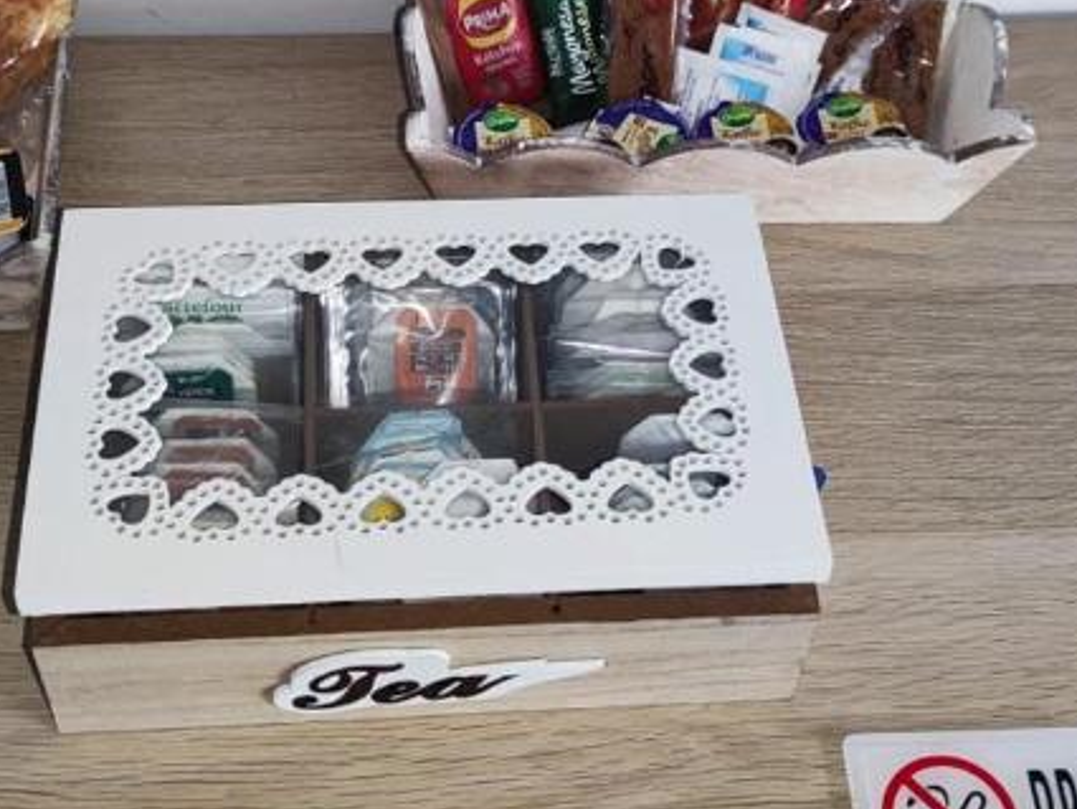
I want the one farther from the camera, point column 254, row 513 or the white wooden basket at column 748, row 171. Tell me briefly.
The white wooden basket at column 748, row 171, by depth.

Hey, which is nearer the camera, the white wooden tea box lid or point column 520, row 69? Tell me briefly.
Should be the white wooden tea box lid.

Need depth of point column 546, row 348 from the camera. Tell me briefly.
Looks like 0.700 m.

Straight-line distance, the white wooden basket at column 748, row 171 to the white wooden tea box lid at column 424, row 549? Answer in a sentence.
My estimate is 0.222 m.

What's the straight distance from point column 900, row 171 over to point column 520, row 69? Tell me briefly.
Looks like 0.150 m.

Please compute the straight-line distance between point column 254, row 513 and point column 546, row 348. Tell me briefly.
Roughly 0.115 m.

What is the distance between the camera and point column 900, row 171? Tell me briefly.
Roughly 0.789 m from the viewpoint.

